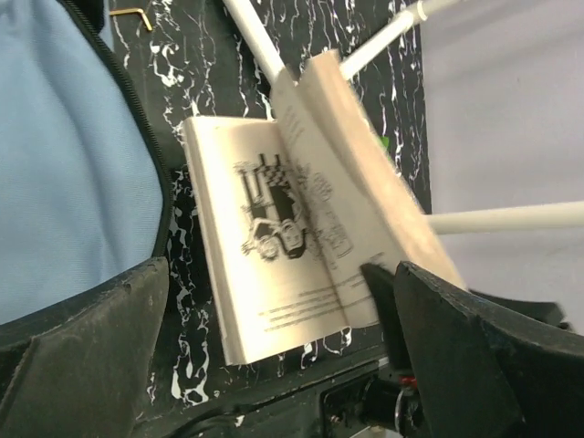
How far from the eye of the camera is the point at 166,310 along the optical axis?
361 millimetres

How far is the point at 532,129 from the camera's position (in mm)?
657

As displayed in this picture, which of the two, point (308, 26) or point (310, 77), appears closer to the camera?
point (310, 77)

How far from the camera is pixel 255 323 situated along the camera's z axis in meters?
0.291

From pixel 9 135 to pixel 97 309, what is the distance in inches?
6.23

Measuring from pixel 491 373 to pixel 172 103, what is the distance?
367 millimetres

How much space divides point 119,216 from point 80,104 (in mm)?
69

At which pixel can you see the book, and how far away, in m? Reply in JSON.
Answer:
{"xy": [271, 246], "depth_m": 0.319}

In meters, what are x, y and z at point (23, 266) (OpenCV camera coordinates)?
(-0.139, 0.025, 0.200)

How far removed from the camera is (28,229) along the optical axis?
20.3cm

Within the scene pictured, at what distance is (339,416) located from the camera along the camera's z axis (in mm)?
515

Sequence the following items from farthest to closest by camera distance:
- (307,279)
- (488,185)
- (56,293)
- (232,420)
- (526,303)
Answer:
(488,185) → (232,420) → (307,279) → (526,303) → (56,293)

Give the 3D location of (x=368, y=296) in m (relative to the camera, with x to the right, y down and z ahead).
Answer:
(0.059, 0.060, 0.305)

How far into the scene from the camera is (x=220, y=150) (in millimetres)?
319

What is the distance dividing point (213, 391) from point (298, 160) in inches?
9.62

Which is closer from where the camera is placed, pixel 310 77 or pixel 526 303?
pixel 526 303

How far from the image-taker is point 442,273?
25.8cm

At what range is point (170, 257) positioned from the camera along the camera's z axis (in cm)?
36.7
